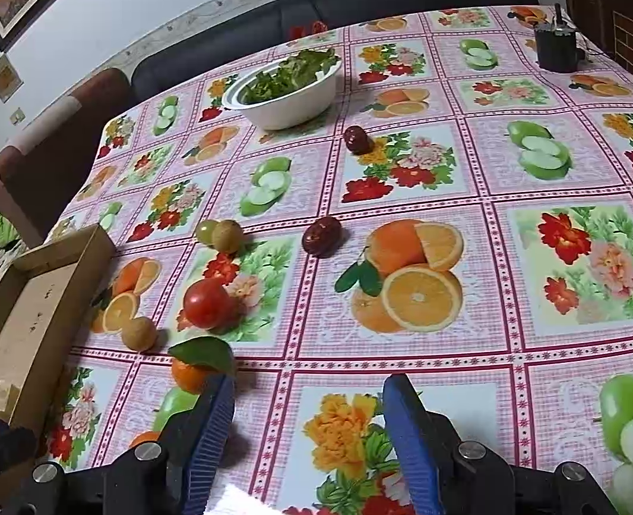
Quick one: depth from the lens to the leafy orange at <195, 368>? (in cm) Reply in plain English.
The camera is 17.8cm from the leafy orange at <195, 368>.
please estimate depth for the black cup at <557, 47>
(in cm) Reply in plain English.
Estimated at 31.8cm.
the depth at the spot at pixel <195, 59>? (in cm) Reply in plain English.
Somewhere near 140.8cm.
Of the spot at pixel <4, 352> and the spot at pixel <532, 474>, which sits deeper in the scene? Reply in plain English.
The spot at pixel <4, 352> is further away.
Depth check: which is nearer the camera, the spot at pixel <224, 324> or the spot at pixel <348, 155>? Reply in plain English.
Looks like the spot at pixel <224, 324>.
